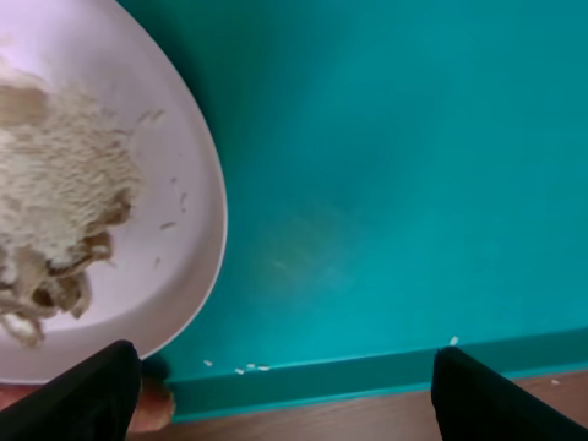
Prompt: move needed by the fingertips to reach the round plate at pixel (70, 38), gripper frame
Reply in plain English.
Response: Go 73 millimetres left, 69 millimetres up and 77 millimetres forward.

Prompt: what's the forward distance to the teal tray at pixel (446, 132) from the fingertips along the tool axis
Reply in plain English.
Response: Estimated 95 millimetres.

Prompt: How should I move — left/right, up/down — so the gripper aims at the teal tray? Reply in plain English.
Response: You'd go 67 millimetres right and 32 millimetres up.

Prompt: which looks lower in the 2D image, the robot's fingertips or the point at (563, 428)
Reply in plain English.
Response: In the 2D image, the point at (563, 428) appears lower than the robot's fingertips.

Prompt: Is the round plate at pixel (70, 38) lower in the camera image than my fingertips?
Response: No.

